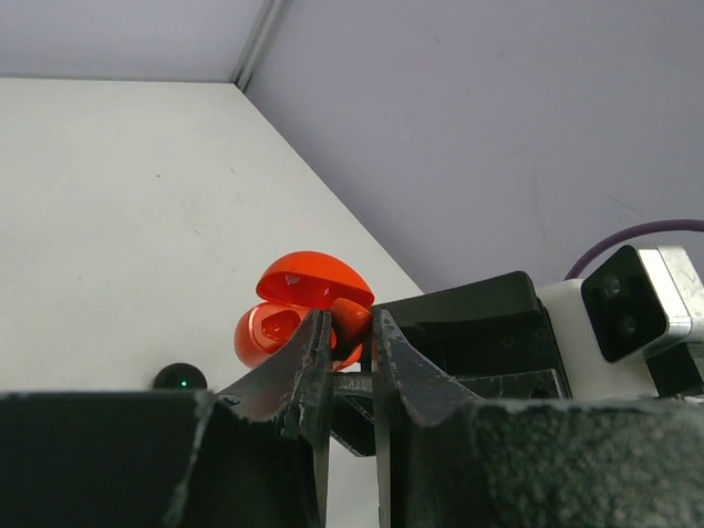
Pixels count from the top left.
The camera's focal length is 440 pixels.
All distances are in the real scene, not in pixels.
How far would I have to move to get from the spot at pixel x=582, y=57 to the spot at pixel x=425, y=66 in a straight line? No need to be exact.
About 22 cm, straight-line.
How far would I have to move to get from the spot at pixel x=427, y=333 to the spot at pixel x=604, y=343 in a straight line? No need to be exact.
About 8 cm, straight-line.
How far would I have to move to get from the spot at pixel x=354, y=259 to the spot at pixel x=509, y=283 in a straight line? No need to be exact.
About 49 cm, straight-line.
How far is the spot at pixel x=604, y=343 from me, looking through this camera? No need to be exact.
18 cm, roughly.
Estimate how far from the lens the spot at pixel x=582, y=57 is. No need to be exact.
55 cm from the camera.
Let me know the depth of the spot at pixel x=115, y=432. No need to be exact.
Roughly 3 cm.
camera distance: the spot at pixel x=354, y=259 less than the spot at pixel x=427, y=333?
Nope.
